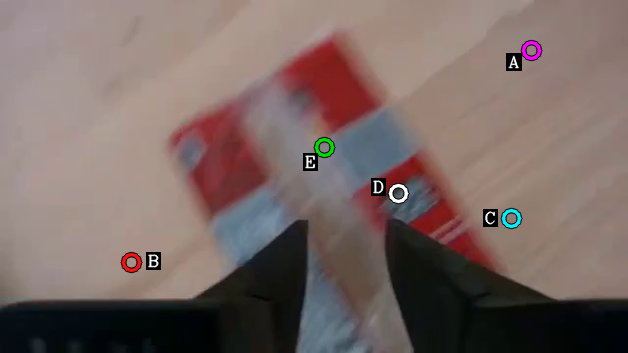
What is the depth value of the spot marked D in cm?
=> 15.3 cm
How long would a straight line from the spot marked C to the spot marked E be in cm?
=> 10.1 cm
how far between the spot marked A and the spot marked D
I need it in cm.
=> 10.8 cm
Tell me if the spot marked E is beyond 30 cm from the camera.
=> nope
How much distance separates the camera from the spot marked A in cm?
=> 16.8 cm
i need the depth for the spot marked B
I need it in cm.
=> 16.5 cm
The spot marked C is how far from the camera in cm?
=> 15.9 cm
